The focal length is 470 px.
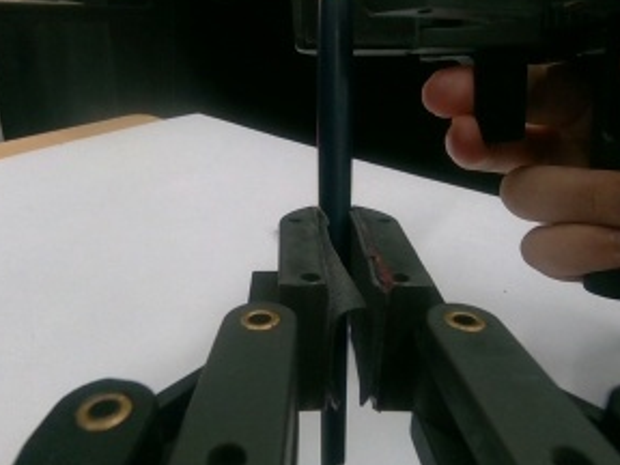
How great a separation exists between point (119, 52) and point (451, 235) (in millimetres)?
1336

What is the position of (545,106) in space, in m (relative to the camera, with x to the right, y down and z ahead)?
(0.082, -0.044, 0.165)

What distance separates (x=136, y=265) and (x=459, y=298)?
20.0 cm

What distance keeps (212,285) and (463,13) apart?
0.210 m

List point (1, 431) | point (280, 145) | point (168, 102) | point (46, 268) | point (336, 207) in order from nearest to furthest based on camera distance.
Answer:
point (336, 207) < point (1, 431) < point (46, 268) < point (280, 145) < point (168, 102)

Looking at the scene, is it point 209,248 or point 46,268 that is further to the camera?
point 209,248

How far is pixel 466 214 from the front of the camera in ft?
1.368

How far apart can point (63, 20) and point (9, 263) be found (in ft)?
3.647

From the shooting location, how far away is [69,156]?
1.374ft

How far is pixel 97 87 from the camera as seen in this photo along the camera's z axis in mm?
2019

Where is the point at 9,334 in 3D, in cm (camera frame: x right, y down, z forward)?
(-14.4, 4.9, 21.5)

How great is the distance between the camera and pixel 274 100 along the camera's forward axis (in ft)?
4.530

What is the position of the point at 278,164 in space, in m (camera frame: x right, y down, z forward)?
(-0.032, -0.069, 0.470)

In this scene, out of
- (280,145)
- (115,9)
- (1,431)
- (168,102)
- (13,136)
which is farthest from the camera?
(13,136)

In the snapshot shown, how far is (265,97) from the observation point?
139.5cm

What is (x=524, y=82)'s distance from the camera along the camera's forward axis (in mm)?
155

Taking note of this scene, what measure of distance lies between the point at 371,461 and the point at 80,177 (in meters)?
0.322

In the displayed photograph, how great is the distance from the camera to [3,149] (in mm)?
468

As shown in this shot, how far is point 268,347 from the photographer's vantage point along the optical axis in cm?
6.1

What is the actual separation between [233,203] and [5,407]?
8.79 inches

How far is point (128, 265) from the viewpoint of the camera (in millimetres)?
278

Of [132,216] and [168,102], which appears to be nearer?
[132,216]
